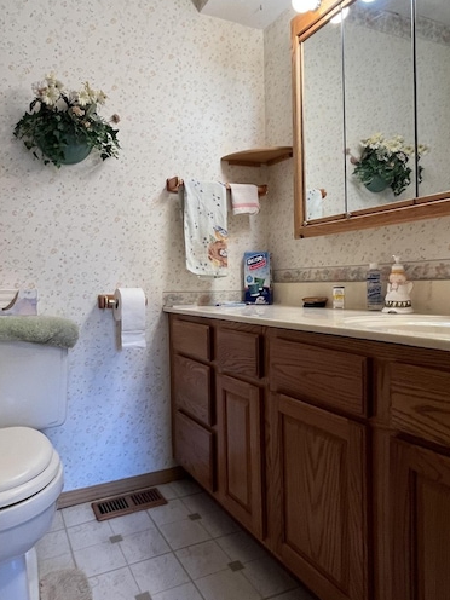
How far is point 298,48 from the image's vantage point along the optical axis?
1.75 meters

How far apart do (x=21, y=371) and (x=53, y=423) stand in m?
0.24

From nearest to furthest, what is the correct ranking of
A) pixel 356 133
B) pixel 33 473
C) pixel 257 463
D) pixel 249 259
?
pixel 33 473
pixel 257 463
pixel 356 133
pixel 249 259

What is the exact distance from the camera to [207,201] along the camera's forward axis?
186 centimetres

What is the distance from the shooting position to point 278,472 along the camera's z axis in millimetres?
1195

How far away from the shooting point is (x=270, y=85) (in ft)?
6.59

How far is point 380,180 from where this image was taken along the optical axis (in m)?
1.49

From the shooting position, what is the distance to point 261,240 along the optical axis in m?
2.08

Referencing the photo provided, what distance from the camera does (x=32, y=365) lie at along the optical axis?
4.61 feet

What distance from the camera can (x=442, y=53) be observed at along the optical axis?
4.16 feet

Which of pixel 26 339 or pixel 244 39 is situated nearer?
pixel 26 339

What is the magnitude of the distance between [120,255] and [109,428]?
2.56 feet

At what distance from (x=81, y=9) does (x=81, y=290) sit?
3.95ft

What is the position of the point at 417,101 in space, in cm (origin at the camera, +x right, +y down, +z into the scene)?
(61, -64, 134)

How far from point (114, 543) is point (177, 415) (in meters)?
0.57

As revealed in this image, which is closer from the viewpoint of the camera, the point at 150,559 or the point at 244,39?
the point at 150,559

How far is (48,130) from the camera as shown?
142cm

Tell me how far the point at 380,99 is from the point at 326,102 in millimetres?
276

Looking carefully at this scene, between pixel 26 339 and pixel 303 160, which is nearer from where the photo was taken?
pixel 26 339

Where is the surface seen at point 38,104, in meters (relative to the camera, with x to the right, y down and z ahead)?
(-0.72, -0.74, 1.42)

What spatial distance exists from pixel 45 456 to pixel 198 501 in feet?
2.84

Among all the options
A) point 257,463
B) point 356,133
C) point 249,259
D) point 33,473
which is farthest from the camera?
point 249,259

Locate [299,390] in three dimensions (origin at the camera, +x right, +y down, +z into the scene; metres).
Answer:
(0.19, 0.24, 1.10)
